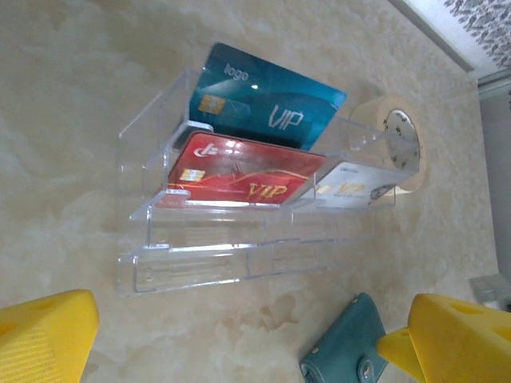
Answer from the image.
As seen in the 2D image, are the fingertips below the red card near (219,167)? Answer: Yes.
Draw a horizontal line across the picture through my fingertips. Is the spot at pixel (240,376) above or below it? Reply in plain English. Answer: In the picture, the spot at pixel (240,376) is below the fingertips.
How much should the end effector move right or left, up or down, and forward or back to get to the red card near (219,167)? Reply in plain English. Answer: 1.7 centimeters to the left, 1.6 centimeters up and 7.4 centimeters forward in the gripper frame.
